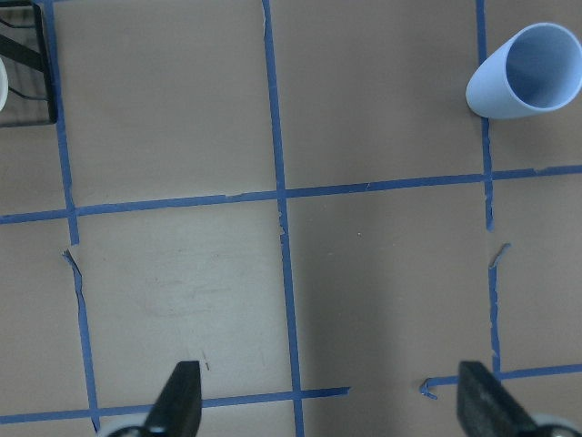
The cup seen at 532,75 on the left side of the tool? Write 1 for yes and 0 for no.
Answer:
0
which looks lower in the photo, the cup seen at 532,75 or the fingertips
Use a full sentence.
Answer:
The fingertips are lower in the photo.
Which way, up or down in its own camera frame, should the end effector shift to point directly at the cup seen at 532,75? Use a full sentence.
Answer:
Aiming the end effector at the cup seen at 532,75 requires, in the camera image, a move up.
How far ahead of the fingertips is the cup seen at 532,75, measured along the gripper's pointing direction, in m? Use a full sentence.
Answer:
In the gripper's forward direction, the gap from the tips to the cup seen at 532,75 measures 0.308 metres.
